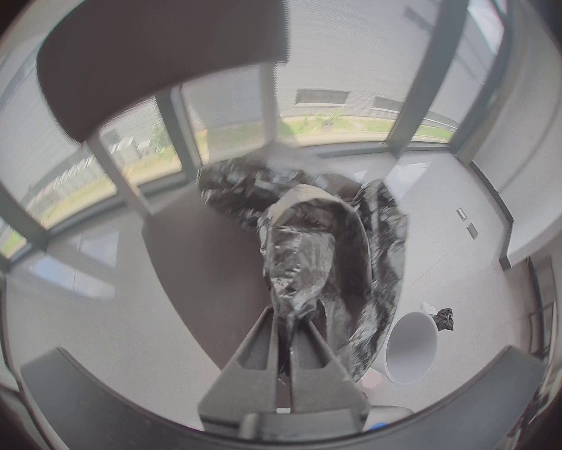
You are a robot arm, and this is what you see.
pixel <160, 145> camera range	61.2 cm.
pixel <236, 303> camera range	19.0 cm.
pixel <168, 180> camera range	74.0 cm.
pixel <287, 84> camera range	61.7 cm.
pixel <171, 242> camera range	22.7 cm.
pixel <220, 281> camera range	20.4 cm.
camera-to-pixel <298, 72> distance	57.6 cm.
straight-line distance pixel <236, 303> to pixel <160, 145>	81.4 cm.
